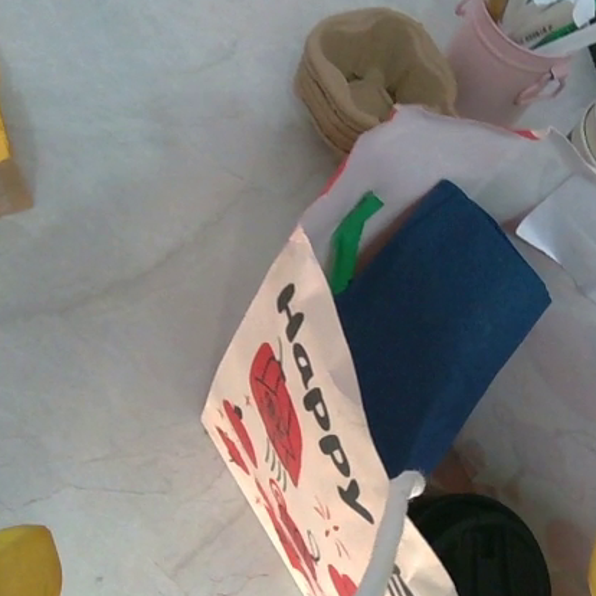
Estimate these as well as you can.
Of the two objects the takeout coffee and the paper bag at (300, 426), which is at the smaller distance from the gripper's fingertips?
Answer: the paper bag
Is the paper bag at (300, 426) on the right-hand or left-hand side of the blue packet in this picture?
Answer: left
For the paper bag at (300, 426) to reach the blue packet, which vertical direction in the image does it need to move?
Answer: up
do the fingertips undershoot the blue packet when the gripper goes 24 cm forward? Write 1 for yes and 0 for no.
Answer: 0
